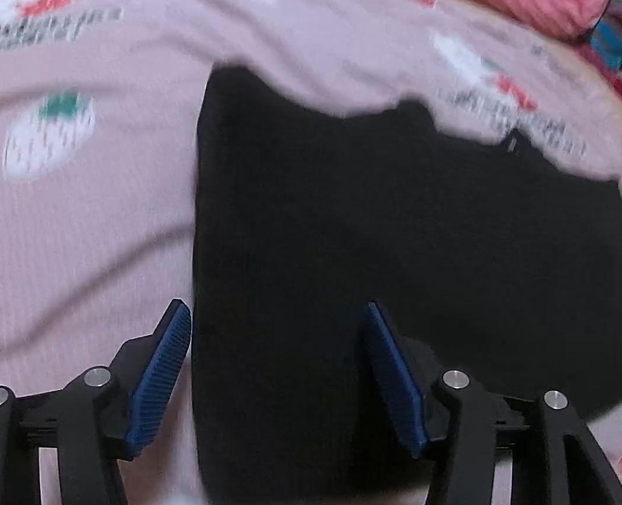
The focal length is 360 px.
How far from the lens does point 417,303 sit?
0.546 ft

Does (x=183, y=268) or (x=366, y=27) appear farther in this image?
(x=366, y=27)

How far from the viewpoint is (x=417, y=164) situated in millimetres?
219

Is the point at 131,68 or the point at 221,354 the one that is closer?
the point at 221,354

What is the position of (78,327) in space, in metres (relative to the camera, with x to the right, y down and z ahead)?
(-0.096, 0.034, 0.128)

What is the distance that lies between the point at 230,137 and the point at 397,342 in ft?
0.426

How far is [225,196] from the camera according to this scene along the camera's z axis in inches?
6.34

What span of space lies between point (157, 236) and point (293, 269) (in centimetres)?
6.6

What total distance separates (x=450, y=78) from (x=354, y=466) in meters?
0.377

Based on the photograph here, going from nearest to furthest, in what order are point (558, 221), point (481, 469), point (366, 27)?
point (481, 469), point (558, 221), point (366, 27)

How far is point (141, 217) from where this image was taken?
162mm

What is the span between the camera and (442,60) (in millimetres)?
371

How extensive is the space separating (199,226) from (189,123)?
86 mm

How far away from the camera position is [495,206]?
222mm

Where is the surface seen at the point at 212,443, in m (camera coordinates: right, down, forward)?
(-0.034, 0.070, 0.115)

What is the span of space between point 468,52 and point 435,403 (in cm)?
49.7

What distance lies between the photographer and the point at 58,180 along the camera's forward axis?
0.158m

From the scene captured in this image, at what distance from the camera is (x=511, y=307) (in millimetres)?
183

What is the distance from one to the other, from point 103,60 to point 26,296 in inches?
7.59

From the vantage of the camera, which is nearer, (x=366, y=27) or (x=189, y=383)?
(x=189, y=383)

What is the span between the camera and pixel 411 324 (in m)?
0.160

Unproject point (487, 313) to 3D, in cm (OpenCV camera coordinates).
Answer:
(9.5, 3.4, 17.6)

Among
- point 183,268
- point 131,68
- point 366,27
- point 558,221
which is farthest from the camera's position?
point 366,27
